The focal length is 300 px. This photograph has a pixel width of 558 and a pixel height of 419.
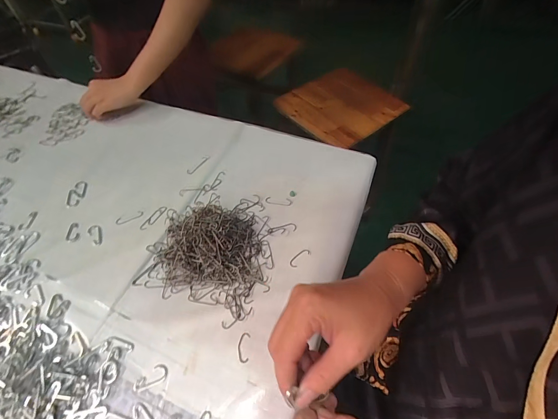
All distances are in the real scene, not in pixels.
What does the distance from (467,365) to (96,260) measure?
461 mm

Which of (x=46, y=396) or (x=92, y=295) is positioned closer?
(x=46, y=396)

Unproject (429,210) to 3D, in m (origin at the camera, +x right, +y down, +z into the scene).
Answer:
(0.158, 0.001, 0.314)

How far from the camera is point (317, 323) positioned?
218mm

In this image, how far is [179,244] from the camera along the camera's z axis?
41.6 cm

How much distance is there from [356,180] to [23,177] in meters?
0.60

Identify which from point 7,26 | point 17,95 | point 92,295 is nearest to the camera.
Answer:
point 92,295

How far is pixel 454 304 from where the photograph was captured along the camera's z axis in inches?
9.29

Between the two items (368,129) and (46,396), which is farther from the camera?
(368,129)

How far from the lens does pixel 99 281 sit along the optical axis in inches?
16.55

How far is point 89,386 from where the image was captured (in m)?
0.34

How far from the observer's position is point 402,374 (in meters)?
0.30

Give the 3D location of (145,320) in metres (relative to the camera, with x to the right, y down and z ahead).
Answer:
(-0.170, 0.141, 0.387)

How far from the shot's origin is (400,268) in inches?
10.37

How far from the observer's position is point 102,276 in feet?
1.40

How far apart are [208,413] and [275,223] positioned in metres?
0.25

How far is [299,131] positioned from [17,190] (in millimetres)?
650

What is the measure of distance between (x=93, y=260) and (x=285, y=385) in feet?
1.18

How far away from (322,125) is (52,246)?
673 millimetres

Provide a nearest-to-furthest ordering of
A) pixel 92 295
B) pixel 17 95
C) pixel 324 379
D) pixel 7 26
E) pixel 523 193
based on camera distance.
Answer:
1. pixel 523 193
2. pixel 324 379
3. pixel 92 295
4. pixel 17 95
5. pixel 7 26

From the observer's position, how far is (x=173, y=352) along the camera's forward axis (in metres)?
0.36

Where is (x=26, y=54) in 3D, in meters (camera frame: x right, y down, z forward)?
(-0.946, -0.579, 1.112)

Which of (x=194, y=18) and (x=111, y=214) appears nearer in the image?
(x=111, y=214)
